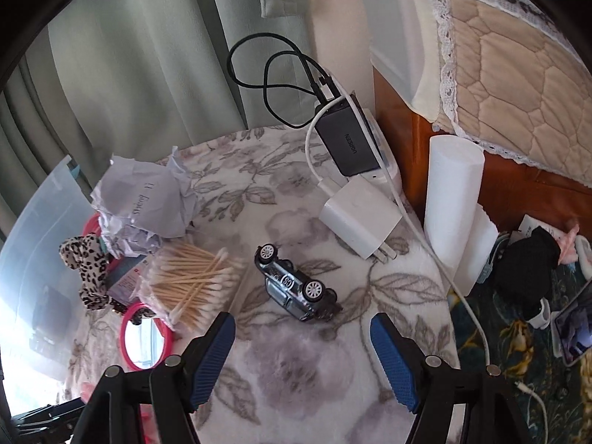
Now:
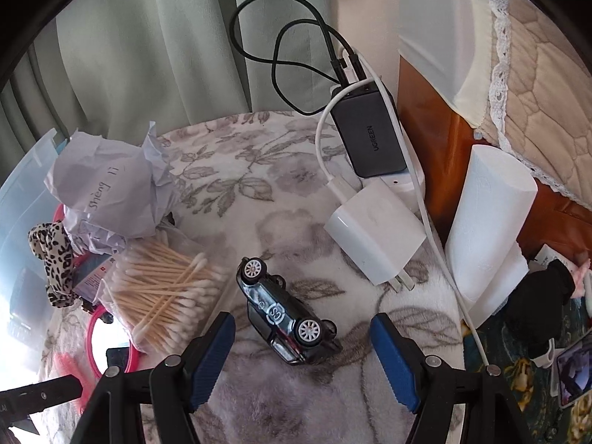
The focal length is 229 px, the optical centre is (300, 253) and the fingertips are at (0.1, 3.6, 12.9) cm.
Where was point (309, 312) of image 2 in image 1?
[313, 279]
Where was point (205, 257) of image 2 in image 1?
[227, 251]
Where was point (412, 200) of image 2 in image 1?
[388, 189]
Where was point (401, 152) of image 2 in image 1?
[372, 153]
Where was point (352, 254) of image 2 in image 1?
[343, 236]
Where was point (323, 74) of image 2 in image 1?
[307, 91]
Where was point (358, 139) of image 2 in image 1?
[340, 146]
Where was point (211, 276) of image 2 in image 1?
[233, 265]
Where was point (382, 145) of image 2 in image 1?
[359, 148]
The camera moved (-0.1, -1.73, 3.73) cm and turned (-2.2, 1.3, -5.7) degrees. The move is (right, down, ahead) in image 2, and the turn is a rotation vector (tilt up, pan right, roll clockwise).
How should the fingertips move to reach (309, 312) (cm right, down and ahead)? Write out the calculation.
Same point in image 1: (313, 279)
Lens distortion: small
With the camera's turn undone = (313, 279) rotated by (2.2, -1.3, 5.7) degrees = (306, 271)
Disparity in y = 271 - 312 = -41 px
Pixels from centre = 271 - 253 = 18 px
Depth = (focal length * move down - pixels from centre * move ahead) / disparity = (229 * (-1.73) - 18 * 3.73) / (-41) = (-396.17 - 67.14) / (-41) = -463.31 / (-41) = 11.3 cm
Right of the camera = (x - centre x) * depth / focal length = (309 - 300) * 11.3 / 229 = 0.4 cm
Down from the camera = (y - centre y) * depth / focal length = (312 - 253) * 11.3 / 229 = 2.9 cm
From the fingertips = (right, down, depth) - fingertips = (0.4, 2.9, 11.3) - (0.1, 3.6, 12.9) = (0.3, -0.7, -1.6) cm
Between the fingers? maybe
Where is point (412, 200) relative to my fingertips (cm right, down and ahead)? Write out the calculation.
Same point in image 1: (388, 189)
Lens distortion: too large to triangulate
Estimated depth: about 14.5 cm
Right of the camera: about 8.0 cm
Down from the camera: about -3.8 cm
From the fingertips = (right, down, depth) - fingertips = (8.0, -3.8, 14.5) - (0.1, 3.6, 12.9) = (7.9, -7.4, 1.6) cm
Between the fingers? no
